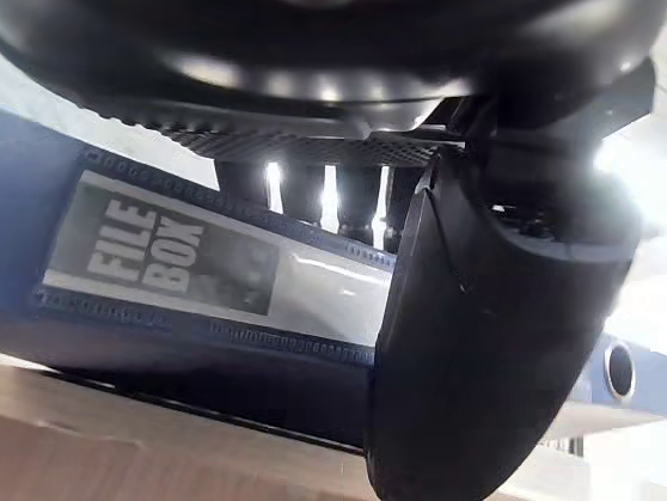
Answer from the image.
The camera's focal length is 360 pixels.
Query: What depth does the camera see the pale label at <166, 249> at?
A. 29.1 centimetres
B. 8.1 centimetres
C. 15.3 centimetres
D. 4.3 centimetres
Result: B
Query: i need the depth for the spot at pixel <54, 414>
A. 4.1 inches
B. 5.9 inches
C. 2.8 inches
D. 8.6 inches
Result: A
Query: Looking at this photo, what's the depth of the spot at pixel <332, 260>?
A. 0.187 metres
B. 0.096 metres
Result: B
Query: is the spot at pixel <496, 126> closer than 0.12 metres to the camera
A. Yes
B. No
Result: A
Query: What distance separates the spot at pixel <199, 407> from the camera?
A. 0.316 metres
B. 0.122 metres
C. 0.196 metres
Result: B
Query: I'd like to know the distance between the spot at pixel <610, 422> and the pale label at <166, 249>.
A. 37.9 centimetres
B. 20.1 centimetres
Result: B
